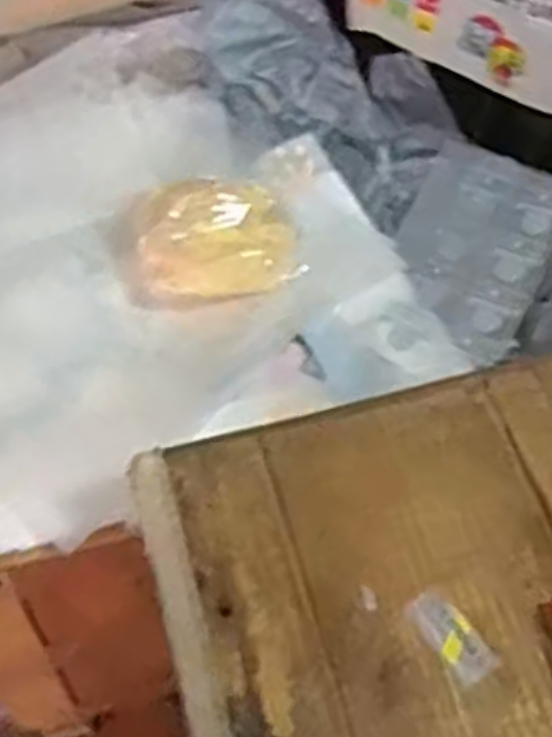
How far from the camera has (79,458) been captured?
885 mm

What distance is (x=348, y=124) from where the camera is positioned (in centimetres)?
103.5

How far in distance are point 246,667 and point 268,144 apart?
0.533m

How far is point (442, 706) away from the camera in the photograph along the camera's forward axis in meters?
0.729

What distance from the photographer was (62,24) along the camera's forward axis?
108.5 centimetres

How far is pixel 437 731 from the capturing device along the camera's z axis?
720 mm

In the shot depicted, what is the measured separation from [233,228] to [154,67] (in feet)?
0.791

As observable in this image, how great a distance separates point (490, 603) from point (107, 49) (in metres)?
0.674

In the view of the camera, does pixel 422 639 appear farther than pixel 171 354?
No

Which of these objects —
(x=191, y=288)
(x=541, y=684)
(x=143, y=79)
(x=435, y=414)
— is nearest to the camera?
(x=541, y=684)

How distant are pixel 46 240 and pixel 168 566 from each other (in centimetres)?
35.5

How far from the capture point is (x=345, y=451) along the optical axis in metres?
0.830

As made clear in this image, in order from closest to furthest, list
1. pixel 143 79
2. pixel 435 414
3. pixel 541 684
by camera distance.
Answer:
pixel 541 684, pixel 435 414, pixel 143 79

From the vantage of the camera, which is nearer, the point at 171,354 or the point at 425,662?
the point at 425,662

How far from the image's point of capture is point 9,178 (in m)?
0.969

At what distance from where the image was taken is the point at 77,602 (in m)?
0.988

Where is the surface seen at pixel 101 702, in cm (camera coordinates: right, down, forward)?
(-21.6, 40.3, 130.7)

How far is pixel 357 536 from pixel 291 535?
0.158ft

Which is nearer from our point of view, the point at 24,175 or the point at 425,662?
the point at 425,662

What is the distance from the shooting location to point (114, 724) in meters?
1.347

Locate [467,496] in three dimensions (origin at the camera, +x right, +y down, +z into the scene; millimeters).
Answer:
(141, 93, 795)

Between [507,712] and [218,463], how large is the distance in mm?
267

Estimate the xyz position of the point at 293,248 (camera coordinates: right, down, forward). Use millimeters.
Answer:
(16, -113, 961)
